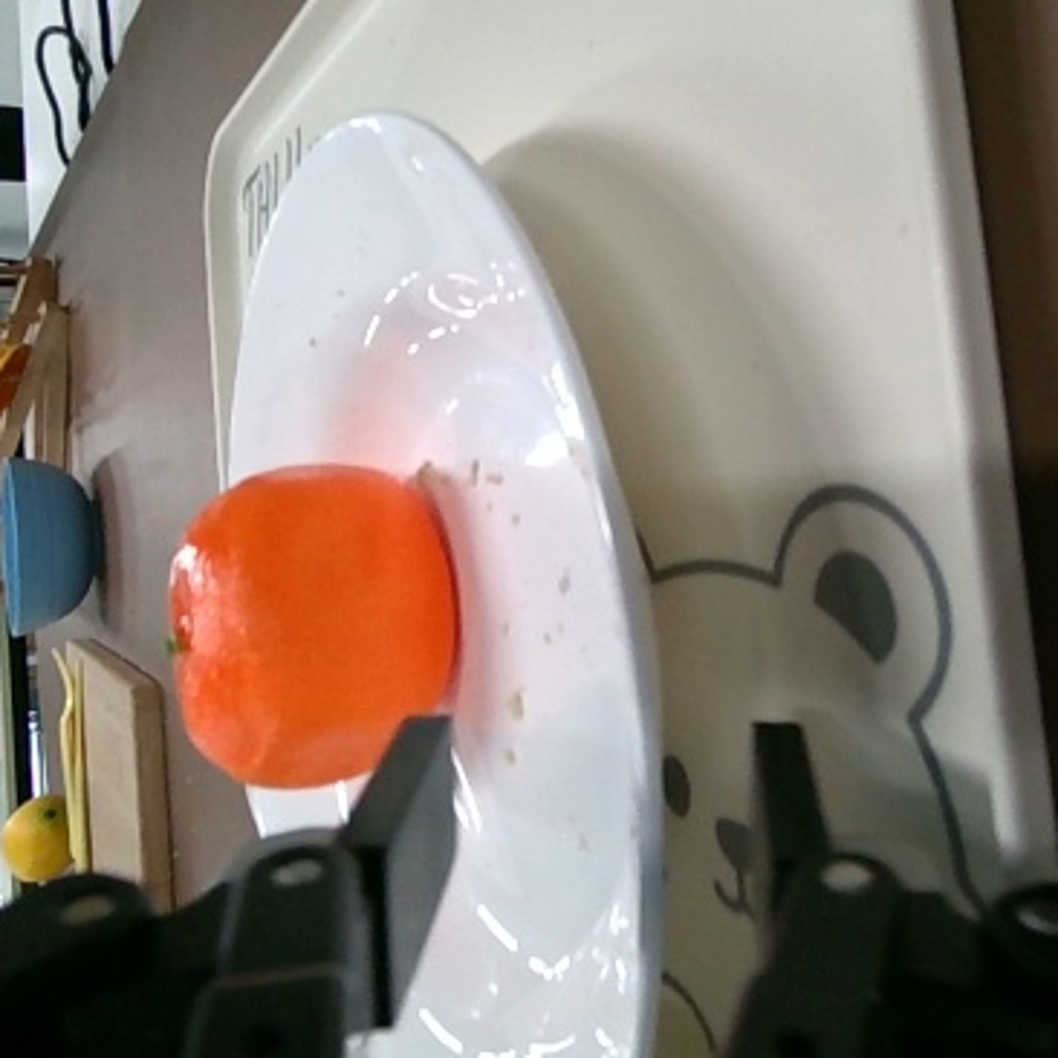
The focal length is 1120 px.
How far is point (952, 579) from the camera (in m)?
0.15
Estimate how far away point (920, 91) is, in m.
0.14
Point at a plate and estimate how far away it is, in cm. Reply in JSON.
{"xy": [403, 336], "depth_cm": 26.5}
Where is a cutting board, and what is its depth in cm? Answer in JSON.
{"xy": [122, 703], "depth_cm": 67.4}
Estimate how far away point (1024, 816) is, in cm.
13.6
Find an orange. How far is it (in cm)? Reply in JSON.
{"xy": [313, 605], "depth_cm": 23.9}
